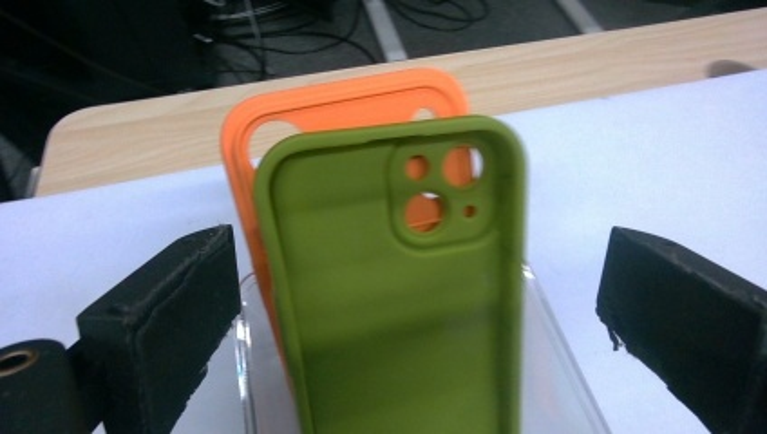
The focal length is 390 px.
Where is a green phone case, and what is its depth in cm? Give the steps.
Position in the image: (398, 299)
Edges: (272, 274), (521, 274)
Apparent size = 521 - 272 = 249 px
Physical size: about 7.8 cm
Distance = focal length * physical size / apparent size = 390 * 7.8 / 249 = 12.2 cm
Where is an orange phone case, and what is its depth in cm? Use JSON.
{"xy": [344, 103], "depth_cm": 11.7}
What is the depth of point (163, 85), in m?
1.110
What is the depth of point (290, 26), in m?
1.413
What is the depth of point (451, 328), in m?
0.133
